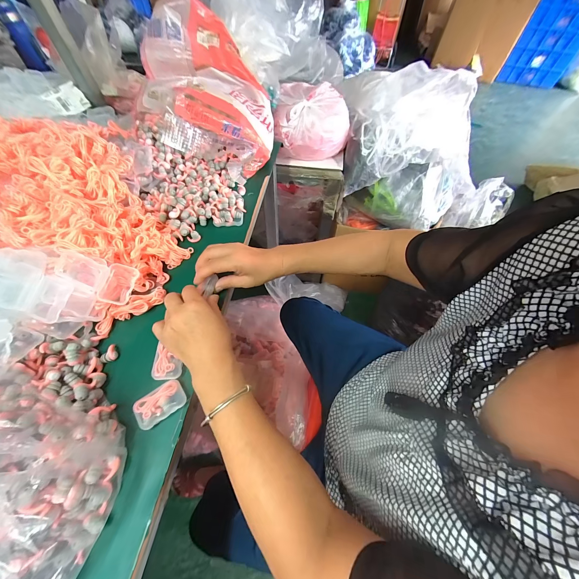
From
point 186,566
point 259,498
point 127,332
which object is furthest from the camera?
point 186,566

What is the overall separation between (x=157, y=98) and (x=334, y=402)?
66.9 centimetres

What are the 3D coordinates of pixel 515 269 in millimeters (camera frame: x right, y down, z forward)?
(208, -18, 224)

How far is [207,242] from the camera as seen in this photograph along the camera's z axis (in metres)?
0.444

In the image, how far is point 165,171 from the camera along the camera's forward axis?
479 millimetres

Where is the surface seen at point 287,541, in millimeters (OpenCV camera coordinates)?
(-2, 199, 193)

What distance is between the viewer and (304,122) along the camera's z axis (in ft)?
2.047

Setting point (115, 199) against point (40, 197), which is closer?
point (40, 197)

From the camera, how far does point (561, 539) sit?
117 mm

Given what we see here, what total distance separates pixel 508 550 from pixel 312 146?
736mm

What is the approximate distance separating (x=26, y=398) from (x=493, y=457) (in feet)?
1.371

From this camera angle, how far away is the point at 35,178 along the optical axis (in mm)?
380

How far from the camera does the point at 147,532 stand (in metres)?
0.242

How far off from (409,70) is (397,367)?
0.791m

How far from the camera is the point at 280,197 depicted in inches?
32.87

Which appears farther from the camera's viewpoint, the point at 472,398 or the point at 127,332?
the point at 127,332

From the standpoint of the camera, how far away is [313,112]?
61.9 cm

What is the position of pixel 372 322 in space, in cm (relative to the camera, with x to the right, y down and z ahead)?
(37.5, 14.7, 110.0)

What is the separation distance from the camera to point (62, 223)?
1.089 feet

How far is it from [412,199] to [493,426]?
76.8 cm

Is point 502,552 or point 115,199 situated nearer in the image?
point 502,552

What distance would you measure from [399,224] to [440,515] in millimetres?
803

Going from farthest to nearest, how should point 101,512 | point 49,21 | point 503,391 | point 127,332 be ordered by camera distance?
point 49,21 → point 127,332 → point 101,512 → point 503,391
